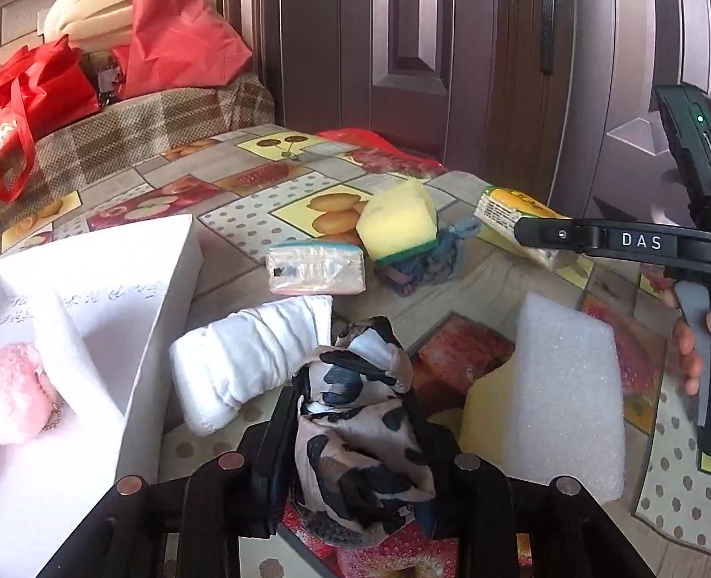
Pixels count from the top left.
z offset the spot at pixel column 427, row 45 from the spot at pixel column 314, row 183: 203 millimetres
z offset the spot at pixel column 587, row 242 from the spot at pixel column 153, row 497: 82 millimetres
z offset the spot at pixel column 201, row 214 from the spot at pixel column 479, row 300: 101 millimetres
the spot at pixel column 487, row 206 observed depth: 223 millimetres
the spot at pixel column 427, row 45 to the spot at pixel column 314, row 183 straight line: 489 millimetres
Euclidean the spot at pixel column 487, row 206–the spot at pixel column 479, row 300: 66 millimetres
